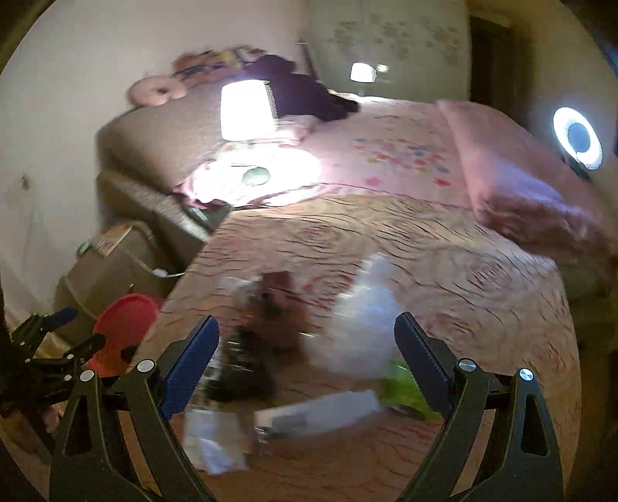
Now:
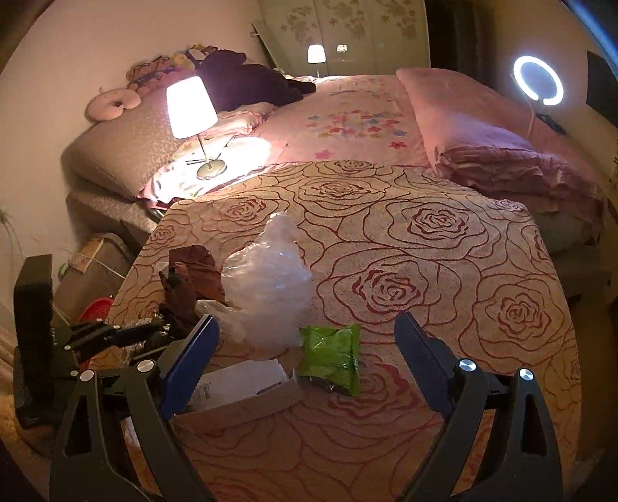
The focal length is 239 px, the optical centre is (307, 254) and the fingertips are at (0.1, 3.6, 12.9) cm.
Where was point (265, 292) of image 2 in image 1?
[374, 331]
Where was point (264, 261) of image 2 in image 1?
[370, 302]
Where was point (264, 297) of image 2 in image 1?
[373, 336]
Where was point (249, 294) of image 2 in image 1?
[360, 332]
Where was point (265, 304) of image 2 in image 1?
[374, 342]
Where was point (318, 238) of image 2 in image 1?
[395, 277]
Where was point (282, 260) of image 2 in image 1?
[386, 303]
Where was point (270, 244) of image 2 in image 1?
[374, 286]
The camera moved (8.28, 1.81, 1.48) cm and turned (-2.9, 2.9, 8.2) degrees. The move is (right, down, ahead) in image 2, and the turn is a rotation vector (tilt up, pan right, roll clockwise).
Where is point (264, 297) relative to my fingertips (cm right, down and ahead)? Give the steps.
In image 1: (373, 336)
Lens distortion: too large to triangulate
Estimated depth ≈ 16.8 cm
Right of the camera = (x - centre x) * depth / focal length = (264 - 307) * 16.8 / 239 = -3.0 cm
Down from the camera = (y - centre y) * depth / focal length = (297 - 254) * 16.8 / 239 = 3.0 cm
Offset = (right, down, depth) - fingertips = (-3.0, 3.0, 16.8) - (0.1, 3.6, 12.9) = (-3.1, -0.6, 3.9) cm
Between the fingers? no
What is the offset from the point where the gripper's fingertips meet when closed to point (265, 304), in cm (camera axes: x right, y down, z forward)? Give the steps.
In image 1: (374, 342)
Lens distortion: small
With the camera's turn undone = (374, 342) rotated by (2.9, -2.9, -8.2) degrees = (371, 318)
Shift in x = 371 - 265 = 106 px
Pixels from centre = 371 - 307 = 64 px
Depth = (focal length * move right - pixels from centre * move ahead) / shift = (239 * 8.28 - 64 * 1.48) / 106 = (1978.92 - 94.72) / 106 = 1884.2 / 106 = 17.8 cm
Right of the camera = (x - centre x) * depth / focal length = (265 - 307) * 17.8 / 239 = -3.1 cm
Down from the camera = (y - centre y) * depth / focal length = (304 - 254) * 17.8 / 239 = 3.7 cm
Offset = (right, down, depth) - fingertips = (-3.1, 3.7, 17.8) - (0.1, 3.6, 12.9) = (-3.2, 0.1, 4.9) cm
Between the fingers? no
